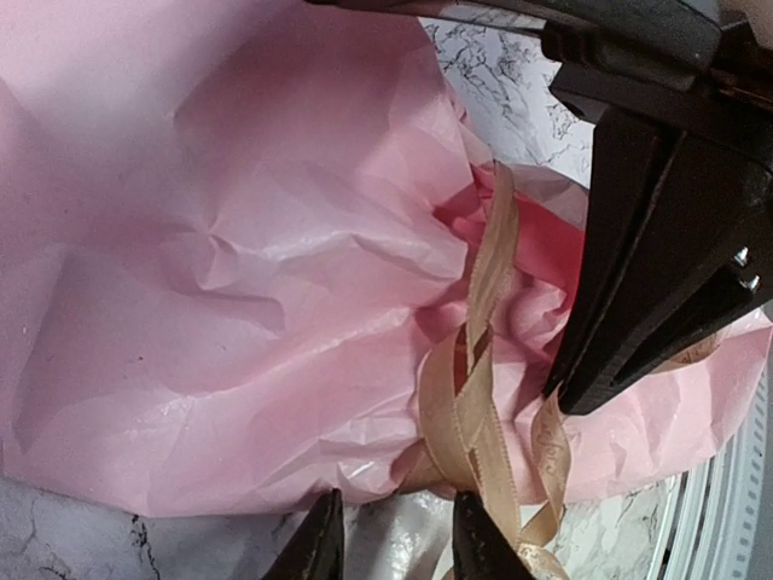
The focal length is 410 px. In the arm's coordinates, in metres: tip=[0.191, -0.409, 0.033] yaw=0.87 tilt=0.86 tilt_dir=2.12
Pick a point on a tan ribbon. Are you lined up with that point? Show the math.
Tan ribbon: at (465, 452)
Where the gripper would land if it went straight down: (372, 500)
Gap right in the image ≈ 0.010 m
Gap up in the image ≈ 0.014 m
Image right, in the arm's axes = (cos(yaw), sin(yaw)) = (cos(0.87), sin(0.87)) = (0.645, 0.764)
Image up, in the arm's axes = (-sin(yaw), cos(yaw)) = (-0.764, 0.645)
Move = gap right * image right + gap up * image up = 0.010 * (0.645, 0.764) + 0.014 * (-0.764, 0.645) = (-0.004, 0.017) m
New position = tip + move = (0.191, -0.409) + (-0.004, 0.017) = (0.187, -0.392) m
Length of the move = sqrt((-0.004)^2 + 0.017^2) = 0.017 m
Lined up (within 0.02 m)? 0.017 < 0.02, so yes
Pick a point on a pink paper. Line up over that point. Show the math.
Pink paper: at (243, 192)
Where the gripper would land if it went straight down: (372, 500)
Gap right in the image ≈ -0.042 m
Gap up in the image ≈ 0.061 m
Image right, in the arm's axes = (cos(yaw), sin(yaw)) = (cos(0.87), sin(0.87)) = (0.645, 0.764)
Image up, in the arm's axes = (-sin(yaw), cos(yaw)) = (-0.764, 0.645)
Move = gap right * image right + gap up * image up = -0.042 * (0.645, 0.764) + 0.061 * (-0.764, 0.645) = (-0.074, 0.007) m
New position = tip + move = (0.191, -0.409) + (-0.074, 0.007) = (0.117, -0.402) m
Length of the move = sqrt((-0.074)^2 + 0.007^2) = 0.074 m
Lined up before moving (within 0.02 m)? 0.074 >= 0.02, so no
